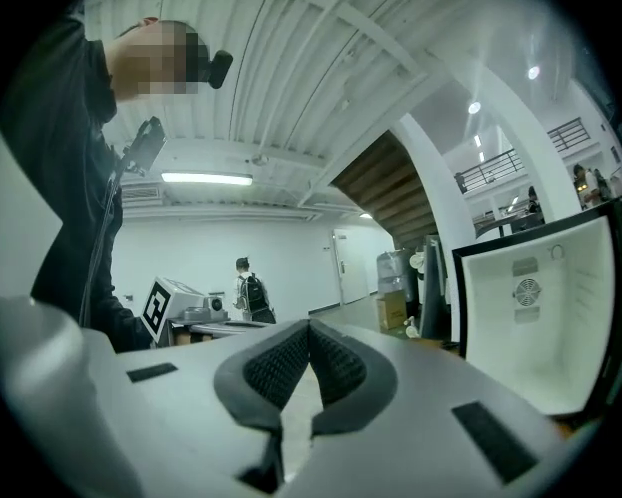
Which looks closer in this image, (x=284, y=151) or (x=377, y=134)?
(x=377, y=134)

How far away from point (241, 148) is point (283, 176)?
3.239 feet

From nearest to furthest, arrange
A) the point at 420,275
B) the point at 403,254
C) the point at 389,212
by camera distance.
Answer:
the point at 420,275 → the point at 403,254 → the point at 389,212

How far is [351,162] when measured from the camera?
2.176 metres

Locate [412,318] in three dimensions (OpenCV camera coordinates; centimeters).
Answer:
(131.4, 89.7, 164.1)

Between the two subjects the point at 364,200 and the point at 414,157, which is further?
the point at 364,200

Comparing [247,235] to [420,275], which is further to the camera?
[247,235]

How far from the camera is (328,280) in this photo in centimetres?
384.9

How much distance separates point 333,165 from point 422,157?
48.21 inches

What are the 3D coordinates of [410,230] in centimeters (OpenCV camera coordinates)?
(211.4, -39.5, 287.0)

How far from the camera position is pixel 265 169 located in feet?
7.454

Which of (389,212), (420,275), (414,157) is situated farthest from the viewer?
(389,212)

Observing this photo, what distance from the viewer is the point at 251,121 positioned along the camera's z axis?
1.392 metres

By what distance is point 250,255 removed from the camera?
3106mm

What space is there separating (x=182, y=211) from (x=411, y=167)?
3.941 metres

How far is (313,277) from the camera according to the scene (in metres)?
3.670

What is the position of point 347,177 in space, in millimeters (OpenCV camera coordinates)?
(638, -1249, 2458)

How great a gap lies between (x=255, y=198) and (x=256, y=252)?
46.70 inches

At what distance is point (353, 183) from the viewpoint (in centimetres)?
263.3

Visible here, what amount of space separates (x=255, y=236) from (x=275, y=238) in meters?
0.462

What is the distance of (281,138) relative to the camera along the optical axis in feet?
5.720

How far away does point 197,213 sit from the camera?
2.448 m

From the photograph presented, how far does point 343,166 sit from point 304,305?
2.941 m
